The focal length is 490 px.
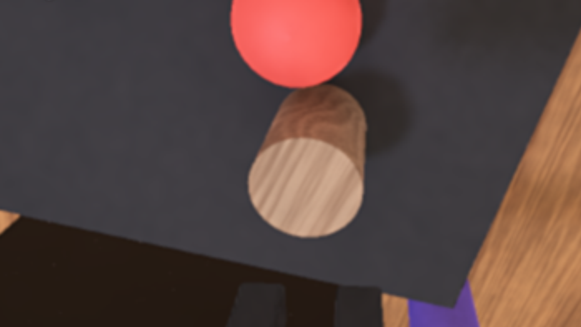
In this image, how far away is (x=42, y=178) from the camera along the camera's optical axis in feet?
1.044

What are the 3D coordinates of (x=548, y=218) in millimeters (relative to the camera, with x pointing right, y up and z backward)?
(526, -112, -957)

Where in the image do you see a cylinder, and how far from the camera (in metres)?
(311, 163), 0.206 metres

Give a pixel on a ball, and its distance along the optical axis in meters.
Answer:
[296, 19], 0.192 meters

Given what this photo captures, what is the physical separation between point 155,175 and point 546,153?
81.8 cm

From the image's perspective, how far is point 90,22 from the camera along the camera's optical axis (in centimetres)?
26.6

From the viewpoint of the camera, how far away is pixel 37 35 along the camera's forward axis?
274mm

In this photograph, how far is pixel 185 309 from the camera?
27.72 inches

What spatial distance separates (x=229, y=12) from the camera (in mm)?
251

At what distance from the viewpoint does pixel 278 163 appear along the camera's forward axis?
0.209 metres

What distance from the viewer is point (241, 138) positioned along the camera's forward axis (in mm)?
284

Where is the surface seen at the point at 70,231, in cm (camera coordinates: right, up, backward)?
(-33.9, -10.6, -80.7)

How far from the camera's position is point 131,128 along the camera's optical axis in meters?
0.292
